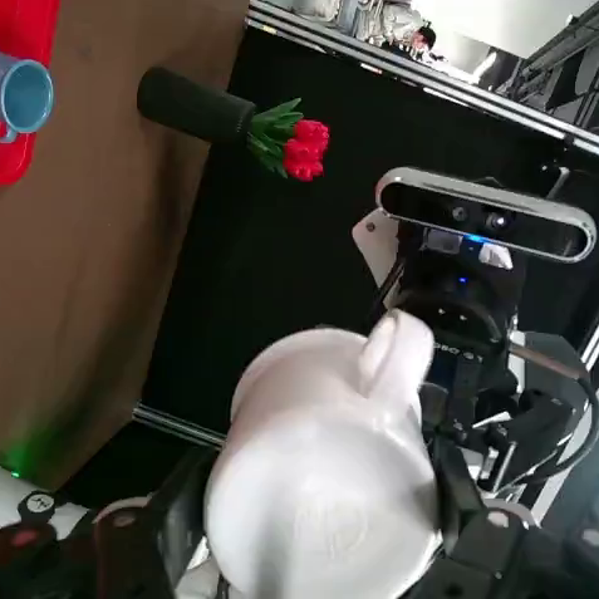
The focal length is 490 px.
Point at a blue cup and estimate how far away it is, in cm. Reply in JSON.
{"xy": [8, 89], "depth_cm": 54.1}
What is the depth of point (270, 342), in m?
1.39
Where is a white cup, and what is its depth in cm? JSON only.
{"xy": [320, 495], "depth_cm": 12.8}
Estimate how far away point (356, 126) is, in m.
1.21
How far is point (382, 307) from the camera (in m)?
0.29
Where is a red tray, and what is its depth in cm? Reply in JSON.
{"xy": [8, 24], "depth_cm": 54.1}
